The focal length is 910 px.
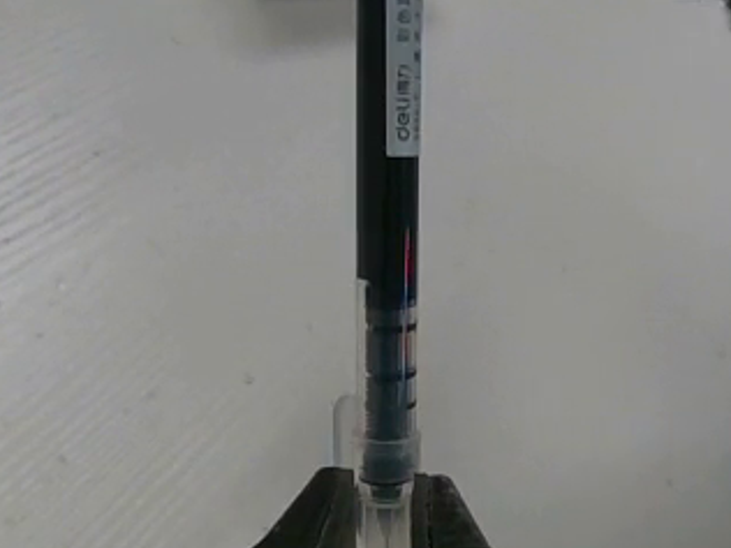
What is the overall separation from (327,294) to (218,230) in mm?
46

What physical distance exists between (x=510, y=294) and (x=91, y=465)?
19.5cm

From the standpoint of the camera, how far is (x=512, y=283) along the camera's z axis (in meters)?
0.396

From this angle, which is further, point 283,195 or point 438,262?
point 438,262

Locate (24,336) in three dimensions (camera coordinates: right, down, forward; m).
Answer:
(-0.102, 0.019, 0.278)

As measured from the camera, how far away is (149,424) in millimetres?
287

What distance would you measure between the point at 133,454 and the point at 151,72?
0.140 meters

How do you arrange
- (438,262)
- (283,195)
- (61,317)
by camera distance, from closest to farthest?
1. (61,317)
2. (283,195)
3. (438,262)

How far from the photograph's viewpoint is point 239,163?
1.129ft

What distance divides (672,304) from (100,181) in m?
0.283

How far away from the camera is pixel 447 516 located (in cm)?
11.4

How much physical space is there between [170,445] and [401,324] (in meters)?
0.167

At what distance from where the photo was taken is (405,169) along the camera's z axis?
0.456 ft

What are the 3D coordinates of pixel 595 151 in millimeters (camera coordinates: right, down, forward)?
(117, -61, 463)

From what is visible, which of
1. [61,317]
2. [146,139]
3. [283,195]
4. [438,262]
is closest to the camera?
[61,317]

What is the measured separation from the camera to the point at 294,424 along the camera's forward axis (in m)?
0.314

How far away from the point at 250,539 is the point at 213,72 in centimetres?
17.4

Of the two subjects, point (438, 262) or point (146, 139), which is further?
point (438, 262)

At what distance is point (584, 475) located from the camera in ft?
1.232

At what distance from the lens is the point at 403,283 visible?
0.464 feet

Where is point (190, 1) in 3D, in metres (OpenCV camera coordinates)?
(-0.065, -0.102, 0.361)

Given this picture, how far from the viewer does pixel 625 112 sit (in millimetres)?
490

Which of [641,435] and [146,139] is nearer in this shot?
[146,139]
